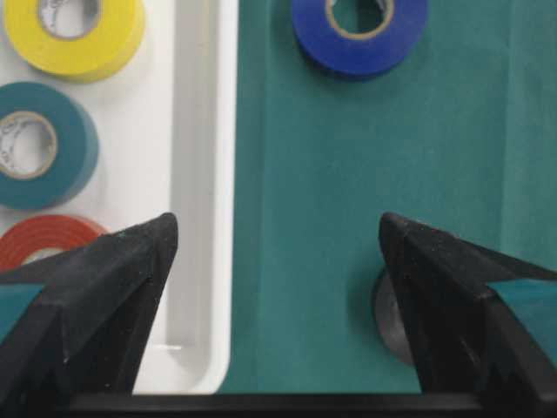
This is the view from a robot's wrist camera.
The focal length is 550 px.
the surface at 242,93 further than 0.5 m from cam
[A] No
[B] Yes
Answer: A
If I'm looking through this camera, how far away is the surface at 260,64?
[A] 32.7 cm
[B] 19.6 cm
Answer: A
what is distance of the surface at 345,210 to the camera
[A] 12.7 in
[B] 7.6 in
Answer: A
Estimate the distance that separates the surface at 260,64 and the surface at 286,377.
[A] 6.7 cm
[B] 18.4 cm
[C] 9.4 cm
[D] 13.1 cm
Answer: B
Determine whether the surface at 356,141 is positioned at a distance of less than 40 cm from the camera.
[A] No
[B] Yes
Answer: B
